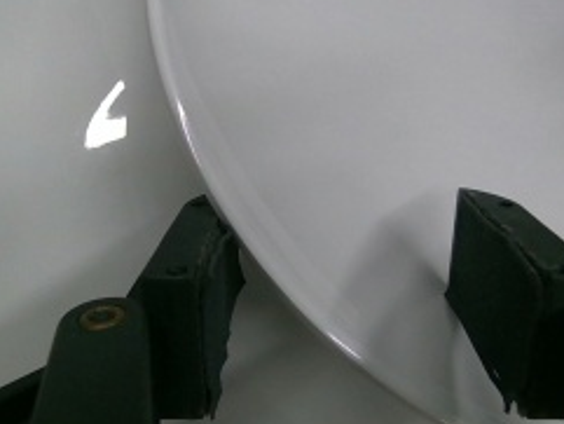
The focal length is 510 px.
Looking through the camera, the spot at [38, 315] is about 0.093m away.
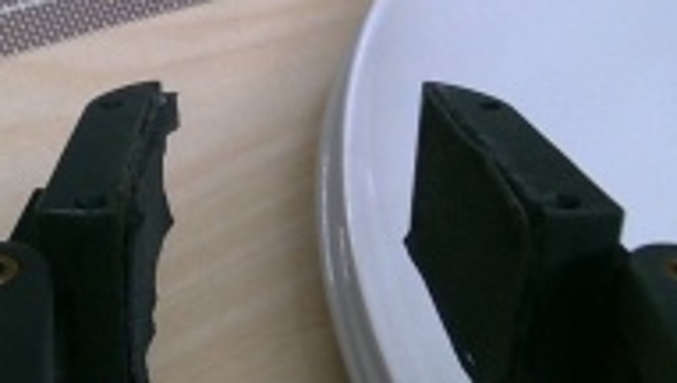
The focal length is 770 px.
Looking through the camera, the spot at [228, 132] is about 0.183m away.
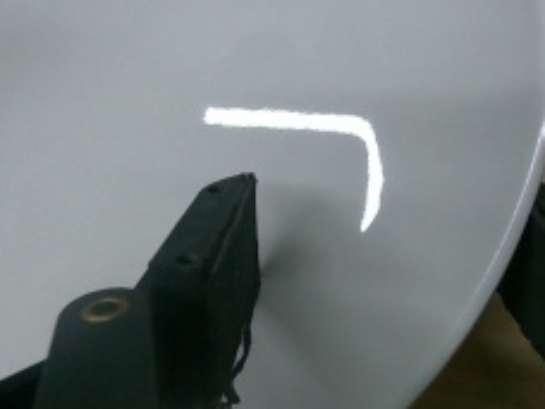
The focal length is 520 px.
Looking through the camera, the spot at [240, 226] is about 0.081m away.
